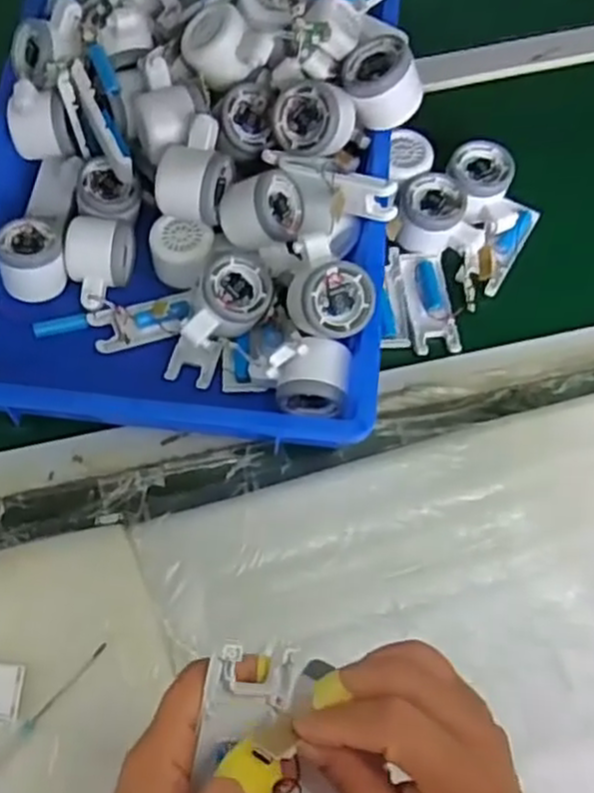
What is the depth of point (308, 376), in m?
0.57
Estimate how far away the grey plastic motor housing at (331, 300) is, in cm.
58.0
